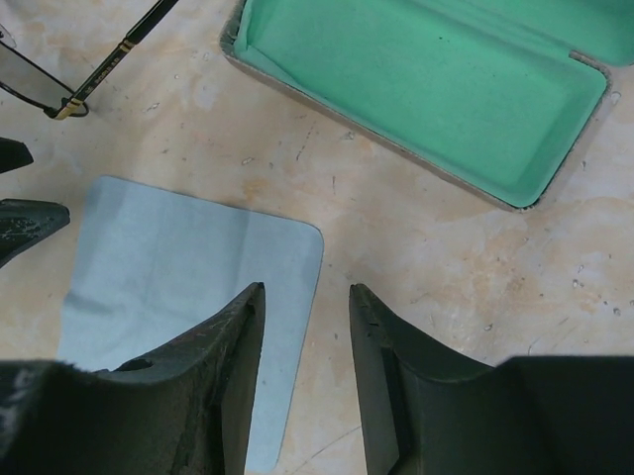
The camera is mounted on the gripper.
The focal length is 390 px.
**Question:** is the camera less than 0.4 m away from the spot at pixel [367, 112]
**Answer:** Yes

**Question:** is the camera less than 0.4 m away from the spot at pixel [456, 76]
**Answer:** Yes

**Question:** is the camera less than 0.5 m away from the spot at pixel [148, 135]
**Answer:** Yes

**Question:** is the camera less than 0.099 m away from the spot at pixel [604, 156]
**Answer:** No

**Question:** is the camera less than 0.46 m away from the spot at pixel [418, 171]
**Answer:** Yes

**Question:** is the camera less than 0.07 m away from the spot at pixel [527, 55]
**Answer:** No

